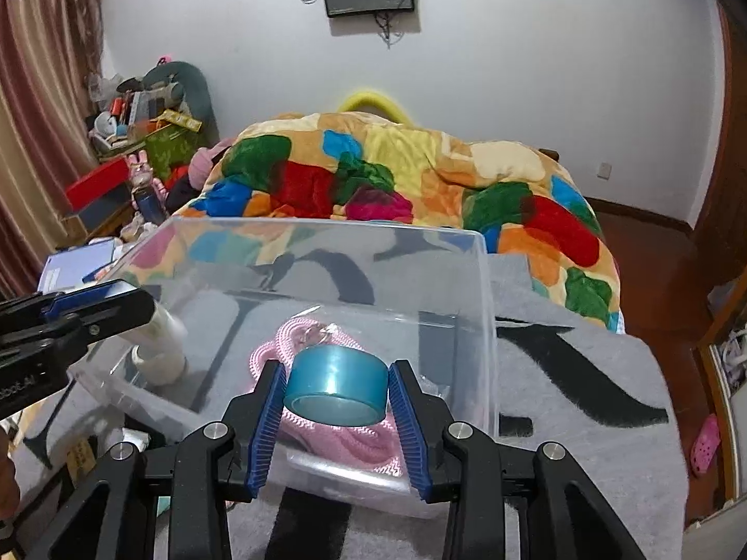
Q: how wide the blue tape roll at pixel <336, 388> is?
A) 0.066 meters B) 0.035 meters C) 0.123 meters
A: B
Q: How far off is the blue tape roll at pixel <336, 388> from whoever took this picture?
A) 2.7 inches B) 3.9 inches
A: B
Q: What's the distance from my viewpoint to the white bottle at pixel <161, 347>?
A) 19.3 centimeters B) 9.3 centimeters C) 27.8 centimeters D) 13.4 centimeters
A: A
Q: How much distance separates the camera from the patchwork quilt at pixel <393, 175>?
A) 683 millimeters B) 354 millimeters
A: A
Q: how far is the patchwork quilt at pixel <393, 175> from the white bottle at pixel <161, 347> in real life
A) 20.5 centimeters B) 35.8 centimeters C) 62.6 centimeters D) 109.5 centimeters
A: C
